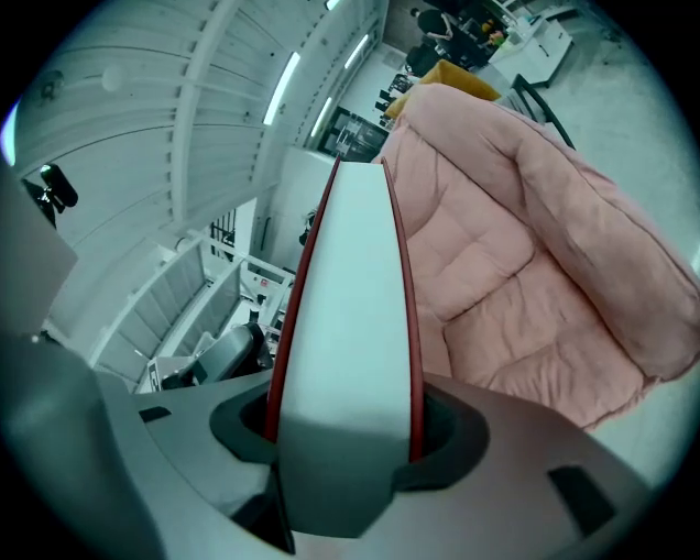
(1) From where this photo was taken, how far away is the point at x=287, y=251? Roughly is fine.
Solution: roughly 502 centimetres
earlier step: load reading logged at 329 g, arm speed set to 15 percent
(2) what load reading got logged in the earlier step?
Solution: the load reading was 329 g.
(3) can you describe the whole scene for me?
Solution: it's a tilted fisheye view of a large room with pale ribbed walls or ceiling and long strip lights. a thick red-covered book is held in the gripper up front, and a cushioned pink seat fills much of the right side. further back there's a person in dark clothes, a white cabinet and some white railings.
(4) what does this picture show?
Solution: a gripper holds a thick book with red covers, with a padded pink chair beside it in a big indoor workspace.
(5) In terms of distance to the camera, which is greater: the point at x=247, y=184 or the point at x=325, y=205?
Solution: the point at x=247, y=184
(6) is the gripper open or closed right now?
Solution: partly open, gripping something
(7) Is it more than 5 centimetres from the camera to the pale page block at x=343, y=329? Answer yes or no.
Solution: yes
